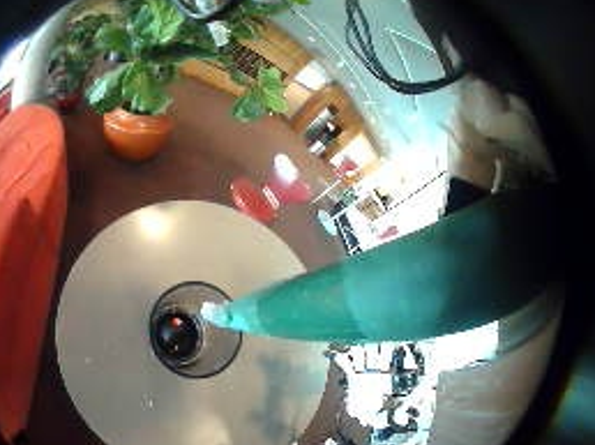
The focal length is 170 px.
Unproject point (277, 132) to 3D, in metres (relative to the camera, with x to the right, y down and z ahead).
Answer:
(-0.496, -2.792, 5.132)

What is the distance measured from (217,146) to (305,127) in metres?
5.42

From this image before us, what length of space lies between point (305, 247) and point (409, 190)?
15.746ft

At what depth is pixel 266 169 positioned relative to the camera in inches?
114.09

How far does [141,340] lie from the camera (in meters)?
0.21

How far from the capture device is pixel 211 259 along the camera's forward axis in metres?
0.47

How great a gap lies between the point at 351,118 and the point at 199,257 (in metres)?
7.68

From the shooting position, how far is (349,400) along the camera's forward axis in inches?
8.10

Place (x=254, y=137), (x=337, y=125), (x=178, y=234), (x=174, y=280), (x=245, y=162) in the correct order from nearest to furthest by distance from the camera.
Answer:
(x=174, y=280), (x=178, y=234), (x=245, y=162), (x=254, y=137), (x=337, y=125)

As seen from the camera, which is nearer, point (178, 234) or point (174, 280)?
point (174, 280)

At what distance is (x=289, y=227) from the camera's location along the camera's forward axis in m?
2.44

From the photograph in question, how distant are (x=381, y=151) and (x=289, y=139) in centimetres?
359.6

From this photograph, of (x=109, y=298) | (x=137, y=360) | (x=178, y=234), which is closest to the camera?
(x=137, y=360)

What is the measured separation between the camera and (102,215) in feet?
2.37

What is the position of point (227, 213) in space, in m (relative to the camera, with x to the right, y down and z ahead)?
(-0.264, -0.042, 0.624)

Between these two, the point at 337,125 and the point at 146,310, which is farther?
the point at 337,125

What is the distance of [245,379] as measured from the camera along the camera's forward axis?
32.2 centimetres

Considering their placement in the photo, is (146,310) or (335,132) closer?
(146,310)

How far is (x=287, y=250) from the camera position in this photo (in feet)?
2.50

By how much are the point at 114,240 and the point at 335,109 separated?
770.8 centimetres

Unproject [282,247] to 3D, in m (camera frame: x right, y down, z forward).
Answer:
(-0.063, 0.109, 0.747)

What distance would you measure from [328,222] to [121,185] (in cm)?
323.2

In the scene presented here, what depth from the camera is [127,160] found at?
3.570 ft
